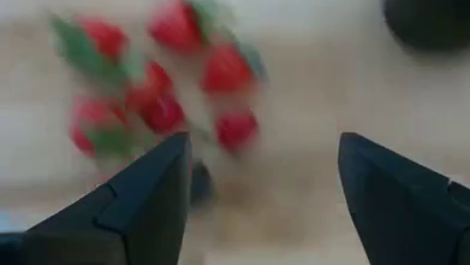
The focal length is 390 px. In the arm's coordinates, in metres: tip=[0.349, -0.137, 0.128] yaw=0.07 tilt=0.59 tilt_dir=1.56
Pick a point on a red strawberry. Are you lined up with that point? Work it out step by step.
Red strawberry: pixel (236, 124)
Spot straight below the gripper: (247, 164)
Offset right in the picture: about -0.006 m
Offset up in the picture: about 0.024 m
Picture right, in the arm's axes = (cos(yaw), sin(yaw)) = (cos(0.07), sin(0.07)) = (0.998, 0.070)
Picture up, in the arm's axes = (-sin(yaw), cos(yaw)) = (-0.070, 0.998)
Move = offset right * picture right + offset up * picture up = -0.006 * (0.998, 0.070) + 0.024 * (-0.070, 0.998) = (-0.008, 0.024) m
Target = tip + move = (0.349, -0.137) + (-0.008, 0.024) = (0.341, -0.113) m
Length of the move = sqrt((-0.008)^2 + 0.024^2) = 0.025 m
Lined up (within 0.02 m)? 0.025 >= 0.02, so no
